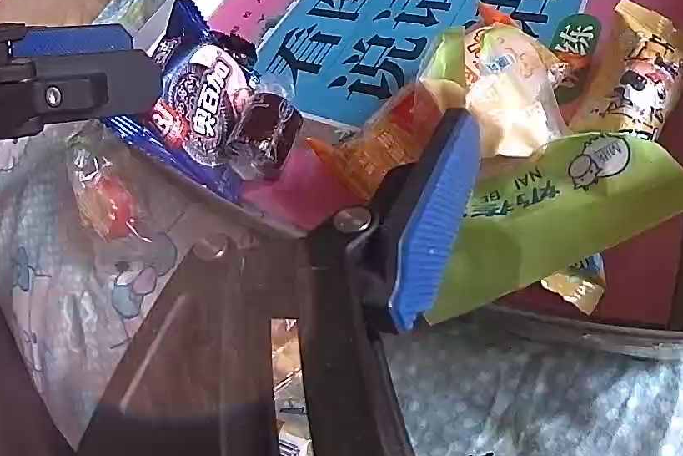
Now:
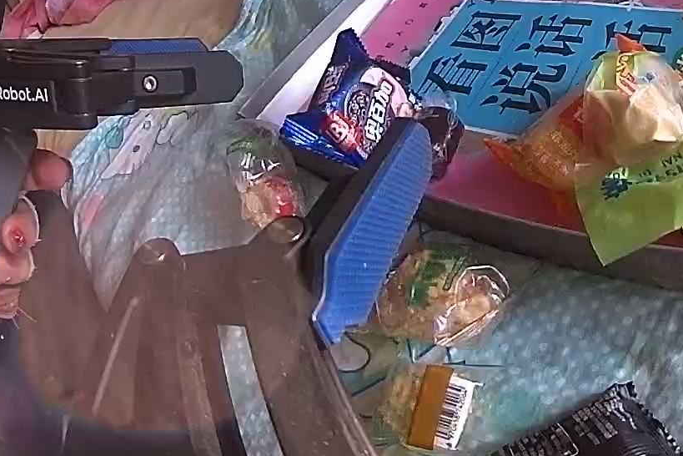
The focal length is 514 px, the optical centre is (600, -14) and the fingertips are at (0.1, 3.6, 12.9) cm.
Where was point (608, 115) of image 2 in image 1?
[440, 116]
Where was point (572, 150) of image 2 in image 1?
[406, 158]
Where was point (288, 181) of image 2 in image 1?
[122, 182]
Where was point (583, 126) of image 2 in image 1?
[418, 127]
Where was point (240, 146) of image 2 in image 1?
[76, 141]
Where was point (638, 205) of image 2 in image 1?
[472, 249]
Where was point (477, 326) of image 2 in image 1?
[299, 377]
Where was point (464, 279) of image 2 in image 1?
[278, 320]
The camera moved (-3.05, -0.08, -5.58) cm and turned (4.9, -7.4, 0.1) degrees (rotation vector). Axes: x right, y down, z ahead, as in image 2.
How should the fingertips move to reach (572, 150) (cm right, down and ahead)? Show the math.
Same point in image 1: (406, 158)
Lens distortion: too large to triangulate
Depth ~ 20.5 cm
Right of the camera ~ -1.1 cm
Down from the camera ~ 6.8 cm
Offset = (right, down, depth) - fingertips = (-1.1, 6.8, 20.5) - (0.1, 3.6, 12.9) = (-1.2, 3.2, 7.6) cm
Between the fingers? no
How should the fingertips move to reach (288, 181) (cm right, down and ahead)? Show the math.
Same point in image 1: (122, 182)
Lens distortion: too large to triangulate
Depth ~ 20.6 cm
Right of the camera ~ -15.4 cm
Down from the camera ~ 9.6 cm
Offset = (right, down, depth) - fingertips = (-15.4, 9.6, 20.6) - (0.1, 3.6, 12.9) = (-15.5, 6.0, 7.7) cm
Between the fingers? no
